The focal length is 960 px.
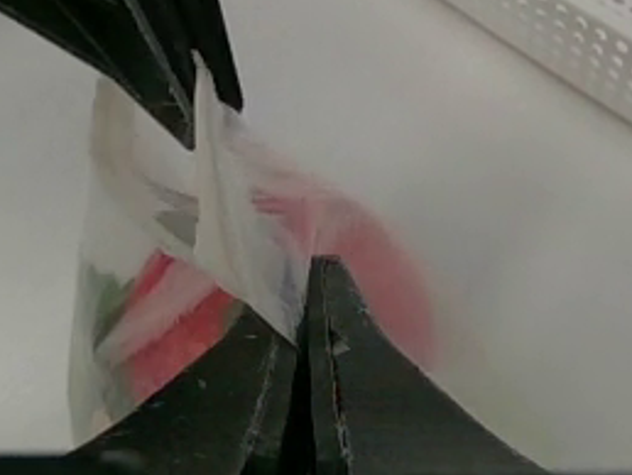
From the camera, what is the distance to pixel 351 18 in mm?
548

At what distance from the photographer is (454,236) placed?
18.54 inches

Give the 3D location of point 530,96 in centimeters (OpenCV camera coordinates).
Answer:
(11.6, -7.6, 51.3)

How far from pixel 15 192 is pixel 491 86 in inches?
10.14

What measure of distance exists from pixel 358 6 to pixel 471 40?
0.229 ft

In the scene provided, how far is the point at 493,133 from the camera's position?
50.1 cm

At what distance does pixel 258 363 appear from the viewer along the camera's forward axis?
0.10 metres

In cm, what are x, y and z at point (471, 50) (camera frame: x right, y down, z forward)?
(8.7, -10.6, 53.1)

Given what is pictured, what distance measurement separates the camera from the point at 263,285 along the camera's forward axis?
0.13m

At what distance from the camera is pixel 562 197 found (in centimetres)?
47.9

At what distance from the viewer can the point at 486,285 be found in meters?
0.46

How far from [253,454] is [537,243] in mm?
404

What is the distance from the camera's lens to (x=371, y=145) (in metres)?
0.50

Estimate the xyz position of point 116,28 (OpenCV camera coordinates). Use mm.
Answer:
(-47, -49, 223)

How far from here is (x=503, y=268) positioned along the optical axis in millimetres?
460

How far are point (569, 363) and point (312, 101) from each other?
0.19m

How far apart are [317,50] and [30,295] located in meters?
0.20
